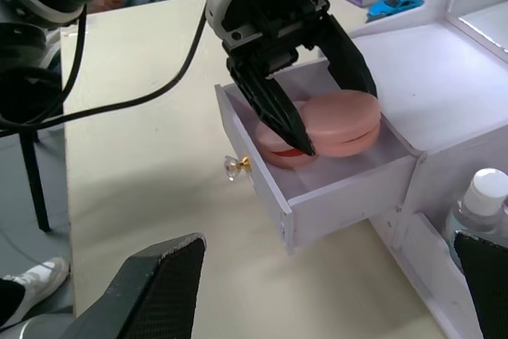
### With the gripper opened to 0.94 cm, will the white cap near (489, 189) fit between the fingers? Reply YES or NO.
NO

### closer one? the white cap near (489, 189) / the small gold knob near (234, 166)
white cap

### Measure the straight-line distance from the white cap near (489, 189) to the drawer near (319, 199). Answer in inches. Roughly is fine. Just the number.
4

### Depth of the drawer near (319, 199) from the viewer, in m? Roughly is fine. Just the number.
0.22

